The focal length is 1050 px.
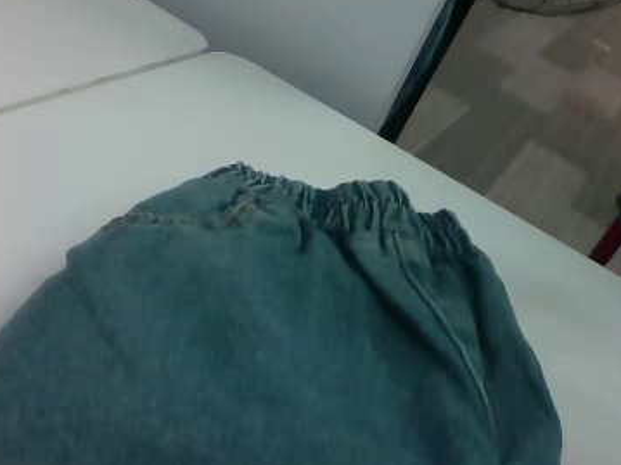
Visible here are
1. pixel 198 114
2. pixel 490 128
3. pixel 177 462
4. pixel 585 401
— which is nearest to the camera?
pixel 177 462

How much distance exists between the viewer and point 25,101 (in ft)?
2.043

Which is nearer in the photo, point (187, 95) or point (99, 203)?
point (99, 203)

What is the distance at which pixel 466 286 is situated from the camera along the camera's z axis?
0.516m

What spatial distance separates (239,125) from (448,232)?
0.742 ft

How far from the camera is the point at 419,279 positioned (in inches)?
19.54

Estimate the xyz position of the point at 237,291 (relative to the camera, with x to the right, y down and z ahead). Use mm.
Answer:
(-31, 25, 448)

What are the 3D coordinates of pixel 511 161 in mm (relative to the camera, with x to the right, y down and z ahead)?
(564, -200, 2954)

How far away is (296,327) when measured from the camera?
0.448m

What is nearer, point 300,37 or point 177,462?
point 177,462

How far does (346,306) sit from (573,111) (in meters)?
3.317

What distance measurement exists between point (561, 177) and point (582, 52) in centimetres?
161.5

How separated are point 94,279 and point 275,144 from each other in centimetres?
32.1

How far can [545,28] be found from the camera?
455.5 centimetres

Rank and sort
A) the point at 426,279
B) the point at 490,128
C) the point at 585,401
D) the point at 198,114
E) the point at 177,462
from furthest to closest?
1. the point at 490,128
2. the point at 198,114
3. the point at 585,401
4. the point at 426,279
5. the point at 177,462

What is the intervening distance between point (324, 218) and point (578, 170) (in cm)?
272.9

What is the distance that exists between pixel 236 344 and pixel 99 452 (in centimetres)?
7.4

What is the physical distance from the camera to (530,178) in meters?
2.894

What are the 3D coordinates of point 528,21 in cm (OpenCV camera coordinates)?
(93.3, -90.5, 450.4)

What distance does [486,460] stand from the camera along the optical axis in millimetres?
420

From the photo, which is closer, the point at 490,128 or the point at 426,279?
the point at 426,279

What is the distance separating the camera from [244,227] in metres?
0.496

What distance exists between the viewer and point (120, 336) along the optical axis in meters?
0.402
